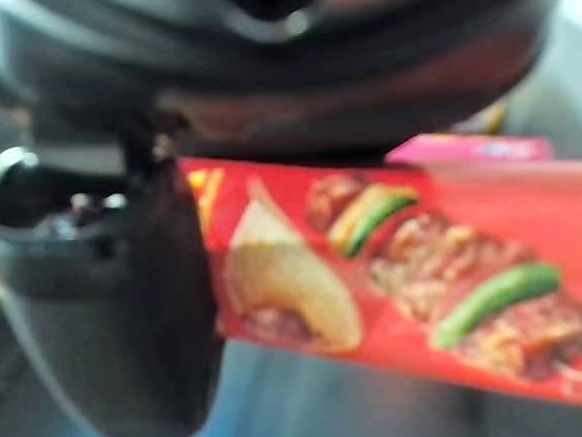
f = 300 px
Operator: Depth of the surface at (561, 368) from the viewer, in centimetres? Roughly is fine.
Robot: 6 centimetres.
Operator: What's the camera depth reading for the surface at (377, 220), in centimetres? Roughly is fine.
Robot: 7 centimetres.
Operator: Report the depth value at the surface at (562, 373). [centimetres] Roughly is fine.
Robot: 6 centimetres.
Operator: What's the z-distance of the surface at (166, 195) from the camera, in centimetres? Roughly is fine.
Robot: 6 centimetres.
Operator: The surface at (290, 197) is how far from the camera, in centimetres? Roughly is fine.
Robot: 7 centimetres.
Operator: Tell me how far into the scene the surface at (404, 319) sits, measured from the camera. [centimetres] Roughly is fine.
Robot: 7 centimetres.
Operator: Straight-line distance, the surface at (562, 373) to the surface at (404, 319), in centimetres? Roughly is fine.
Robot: 4 centimetres.
